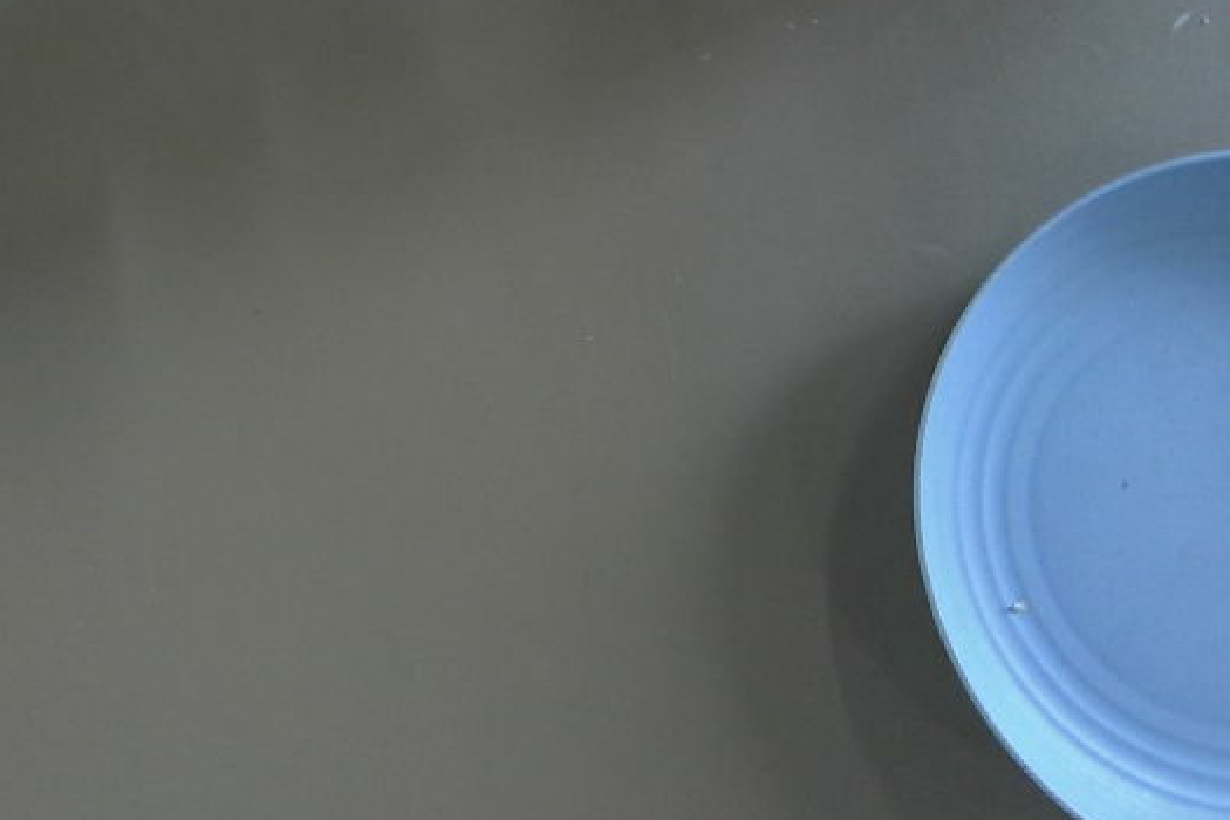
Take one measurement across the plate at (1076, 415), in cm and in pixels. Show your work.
True size ~ 18.2 cm
Opposite edges: (1073, 207), (1073, 811)
Size in pixels = 811 - 207 = 604 px
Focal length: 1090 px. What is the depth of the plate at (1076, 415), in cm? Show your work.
Distance = focal length * true size / size in pixels = 1090 * 18.2 / 604 = 32.8 cm
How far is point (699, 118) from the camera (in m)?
0.38
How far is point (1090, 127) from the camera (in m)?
0.37
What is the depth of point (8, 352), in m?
0.38
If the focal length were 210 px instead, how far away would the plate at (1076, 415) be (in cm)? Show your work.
Distance = focal length * true size / size in pixels = 210 * 18.2 / 604 = 6.3 cm
